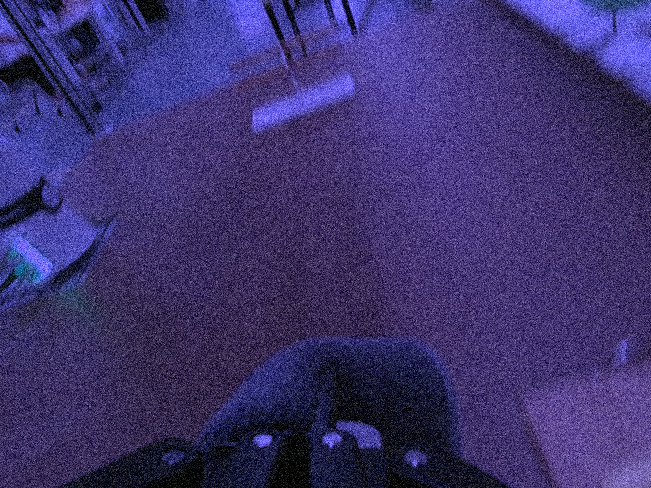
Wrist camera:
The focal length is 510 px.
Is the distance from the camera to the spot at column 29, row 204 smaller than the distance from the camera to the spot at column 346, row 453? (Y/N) N
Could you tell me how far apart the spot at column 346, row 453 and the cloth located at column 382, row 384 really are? about 6.2 cm
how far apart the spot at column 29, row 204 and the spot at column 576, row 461 about 86.4 cm
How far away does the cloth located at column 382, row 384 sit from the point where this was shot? about 17.5 cm
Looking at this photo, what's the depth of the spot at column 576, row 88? about 78.4 cm
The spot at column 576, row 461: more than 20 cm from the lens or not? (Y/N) Y
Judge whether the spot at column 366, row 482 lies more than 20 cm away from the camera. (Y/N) N
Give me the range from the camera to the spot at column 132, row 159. about 123.3 cm
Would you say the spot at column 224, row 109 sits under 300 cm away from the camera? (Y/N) Y
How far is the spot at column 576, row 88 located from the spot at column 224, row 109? about 82.7 cm
